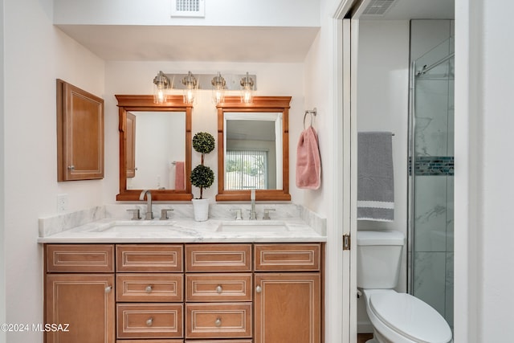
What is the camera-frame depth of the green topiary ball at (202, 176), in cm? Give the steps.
Edges: (190, 176), (214, 176)
Real span across the view ≈ 19.1 cm
Span in the image = 214 - 190 = 24 px
Focal length ≈ 290 px
Depth = focal length * real span / span in the image = 290 * 19.1 / 24 = 230.8 cm
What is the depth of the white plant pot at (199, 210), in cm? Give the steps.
Edges: (200, 198), (200, 221)
Real span across the view ≈ 17.8 cm
Span in the image = 221 - 198 = 23 px
Depth = focal length * real span / span in the image = 290 * 17.8 / 23 = 224.4 cm
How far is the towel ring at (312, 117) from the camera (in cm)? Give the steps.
Edges: (316, 107), (304, 128)
Real span across the view ≈ 16.9 cm
Span in the image = sqrt((316 - 304)^2 + (128 - 107)^2) = 24 px
Depth = focal length * real span / span in the image = 290 * 16.9 / 24 = 204.2 cm
